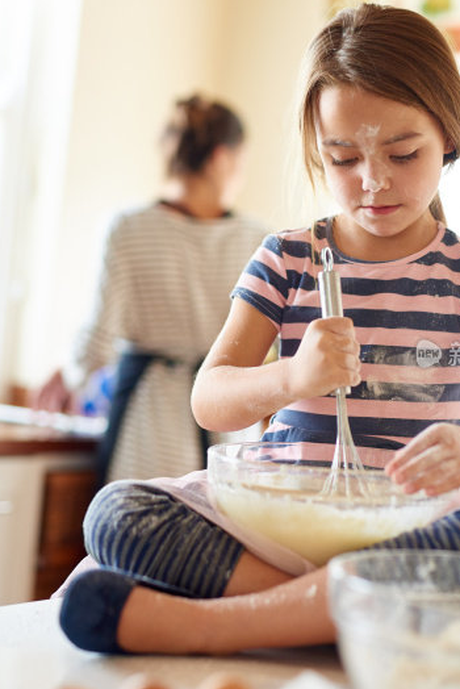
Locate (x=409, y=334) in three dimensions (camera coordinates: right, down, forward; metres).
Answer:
(0.18, -0.01, 1.16)

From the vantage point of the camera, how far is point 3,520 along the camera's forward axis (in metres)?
2.35

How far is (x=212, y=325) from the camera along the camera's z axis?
2345mm

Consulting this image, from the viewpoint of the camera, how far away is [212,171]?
7.70 feet

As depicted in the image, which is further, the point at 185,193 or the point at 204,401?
the point at 185,193

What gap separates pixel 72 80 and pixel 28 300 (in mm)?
567

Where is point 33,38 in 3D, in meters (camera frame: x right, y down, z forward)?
(-0.50, -0.78, 2.90)

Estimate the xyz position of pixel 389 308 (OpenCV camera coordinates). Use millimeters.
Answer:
(167, -38, 1174)

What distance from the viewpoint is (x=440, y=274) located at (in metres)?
1.19

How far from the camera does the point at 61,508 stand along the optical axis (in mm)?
2466

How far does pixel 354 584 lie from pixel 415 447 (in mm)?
231

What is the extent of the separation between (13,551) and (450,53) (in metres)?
1.57

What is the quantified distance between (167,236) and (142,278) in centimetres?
10

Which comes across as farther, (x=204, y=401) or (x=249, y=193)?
(x=249, y=193)

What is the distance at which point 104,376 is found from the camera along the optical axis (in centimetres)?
274

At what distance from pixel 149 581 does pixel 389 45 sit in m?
0.60

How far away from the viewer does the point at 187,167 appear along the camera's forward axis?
2.34m

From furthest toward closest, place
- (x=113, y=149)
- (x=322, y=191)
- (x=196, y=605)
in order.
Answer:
1. (x=113, y=149)
2. (x=322, y=191)
3. (x=196, y=605)

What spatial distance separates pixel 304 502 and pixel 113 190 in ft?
7.41

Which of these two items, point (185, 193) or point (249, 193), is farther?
point (249, 193)

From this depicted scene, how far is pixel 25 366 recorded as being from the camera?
2.91 meters

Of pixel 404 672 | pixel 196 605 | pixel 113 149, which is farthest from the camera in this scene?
pixel 113 149

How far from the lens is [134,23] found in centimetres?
303
